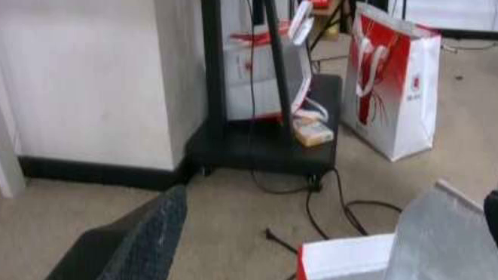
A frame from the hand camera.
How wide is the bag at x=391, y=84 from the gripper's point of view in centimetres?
29.4 centimetres
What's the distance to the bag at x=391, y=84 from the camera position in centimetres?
108.0 centimetres
